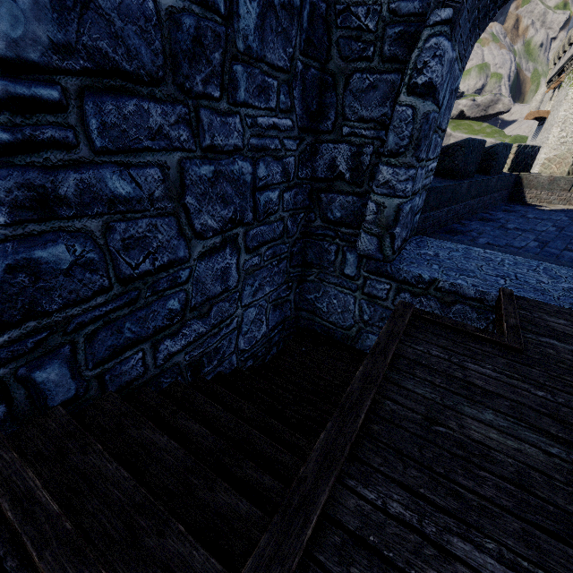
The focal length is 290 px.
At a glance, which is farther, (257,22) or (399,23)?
(399,23)

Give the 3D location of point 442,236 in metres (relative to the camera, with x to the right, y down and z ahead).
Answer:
(3.34, -1.06, 6.13)

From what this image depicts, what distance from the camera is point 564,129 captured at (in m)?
26.8

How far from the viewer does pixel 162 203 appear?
2596 mm

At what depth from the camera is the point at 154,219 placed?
2.58 meters

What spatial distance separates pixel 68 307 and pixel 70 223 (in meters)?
0.64

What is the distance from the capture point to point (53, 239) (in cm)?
197

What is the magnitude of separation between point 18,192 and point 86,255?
562 mm

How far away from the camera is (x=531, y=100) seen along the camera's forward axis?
3034 inches

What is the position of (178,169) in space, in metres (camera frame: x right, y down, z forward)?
(-0.99, -1.07, 2.63)

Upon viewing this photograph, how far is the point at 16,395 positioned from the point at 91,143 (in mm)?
1881

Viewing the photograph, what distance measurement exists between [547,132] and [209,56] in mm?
40066

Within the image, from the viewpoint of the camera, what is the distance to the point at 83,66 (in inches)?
71.9

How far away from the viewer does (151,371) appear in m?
3.10

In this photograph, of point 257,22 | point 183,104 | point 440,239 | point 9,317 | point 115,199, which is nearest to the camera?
point 9,317

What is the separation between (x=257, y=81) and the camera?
3117 millimetres

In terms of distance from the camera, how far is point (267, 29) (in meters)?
3.01

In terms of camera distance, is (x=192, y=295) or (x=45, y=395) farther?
(x=192, y=295)

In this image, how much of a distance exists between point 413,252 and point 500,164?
6.87 metres

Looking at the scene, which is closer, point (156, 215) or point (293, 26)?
point (156, 215)

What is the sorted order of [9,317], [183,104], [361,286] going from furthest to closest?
1. [361,286]
2. [183,104]
3. [9,317]

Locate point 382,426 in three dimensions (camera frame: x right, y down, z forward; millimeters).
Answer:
(649, 945, 1932)

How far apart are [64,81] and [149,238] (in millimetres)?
1179
